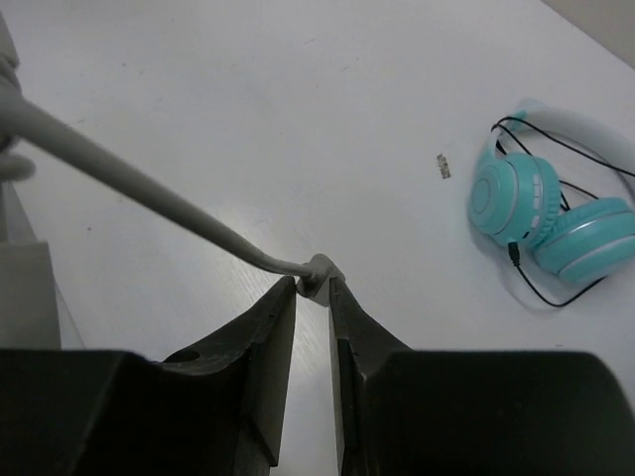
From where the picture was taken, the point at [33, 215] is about 37.9 cm away.
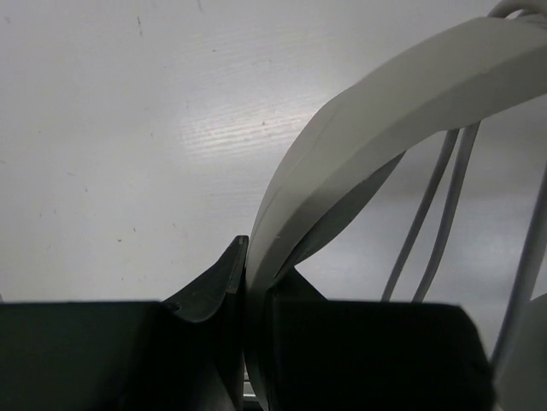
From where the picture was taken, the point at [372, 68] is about 28.6 cm away.
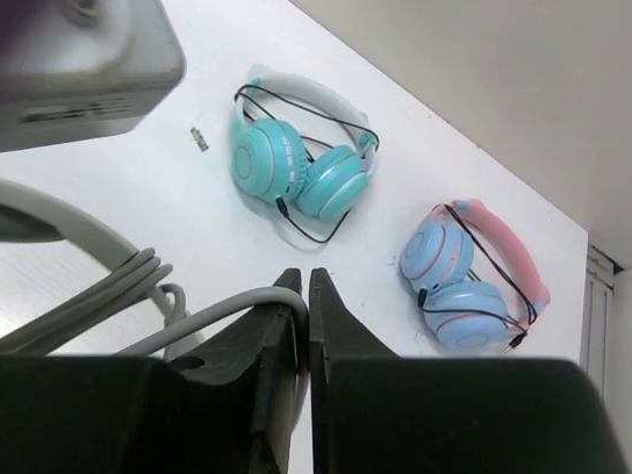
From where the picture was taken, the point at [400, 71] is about 67.3 cm away.
